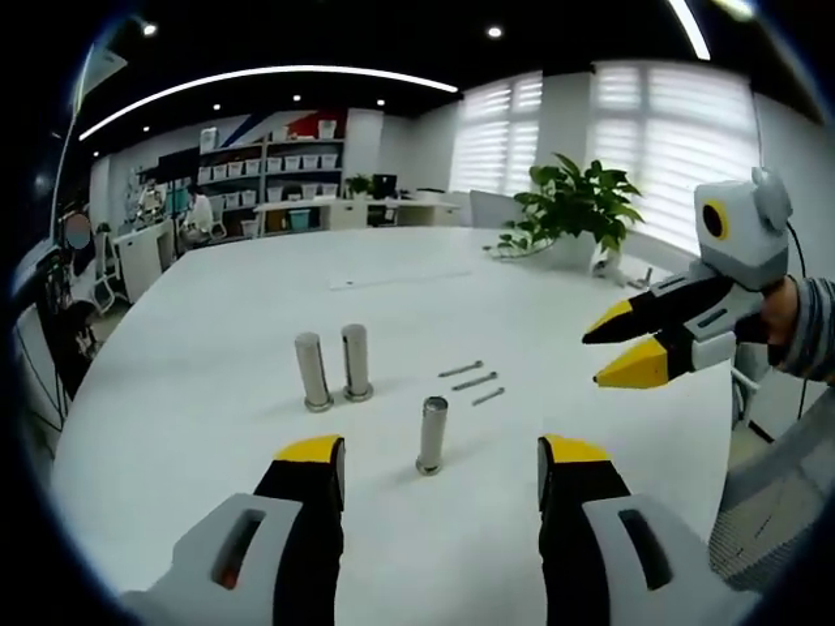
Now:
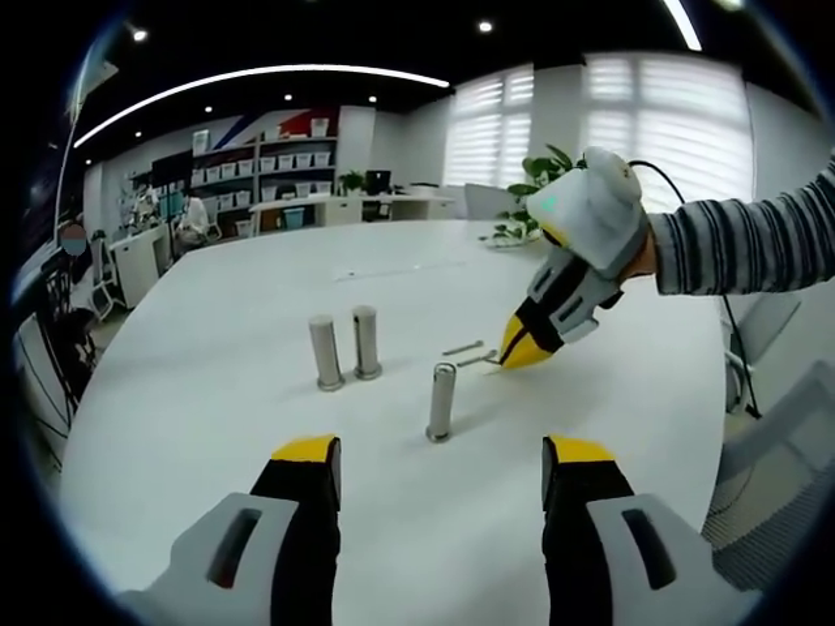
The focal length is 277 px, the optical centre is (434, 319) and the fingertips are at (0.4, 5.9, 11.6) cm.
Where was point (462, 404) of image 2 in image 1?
[455, 434]
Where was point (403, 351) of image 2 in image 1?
[397, 371]
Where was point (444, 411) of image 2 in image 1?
[434, 444]
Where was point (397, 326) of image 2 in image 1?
[392, 343]
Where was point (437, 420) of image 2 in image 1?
[427, 453]
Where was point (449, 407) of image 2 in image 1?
[440, 440]
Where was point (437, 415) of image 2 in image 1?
[427, 448]
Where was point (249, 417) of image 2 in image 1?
[234, 434]
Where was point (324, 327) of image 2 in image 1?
[310, 347]
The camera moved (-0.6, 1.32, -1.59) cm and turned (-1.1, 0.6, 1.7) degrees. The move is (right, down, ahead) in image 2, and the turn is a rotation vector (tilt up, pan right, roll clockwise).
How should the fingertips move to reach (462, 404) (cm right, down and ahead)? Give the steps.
Match in image 1: (455, 434)
Lens distortion: too large to triangulate
Estimated depth ≈ 22.5 cm
Right of the camera ≈ 2.4 cm
Down from the camera ≈ 7.2 cm
Offset = (right, down, depth) − fingertips = (2.4, 7.2, 22.5) − (0.4, 5.9, 11.6) = (2.0, 1.3, 10.9) cm
Would the fingertips close on that exact spot? no
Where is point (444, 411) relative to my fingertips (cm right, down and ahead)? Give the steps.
Match in image 1: (434, 444)
Lens distortion: too large to triangulate
Estimated depth ≈ 17.7 cm
Right of the camera ≈ 0.7 cm
Down from the camera ≈ 6.1 cm
Offset = (right, down, depth) − fingertips = (0.7, 6.1, 17.7) − (0.4, 5.9, 11.6) = (0.3, 0.2, 6.1) cm
Would the fingertips close on that exact spot? no
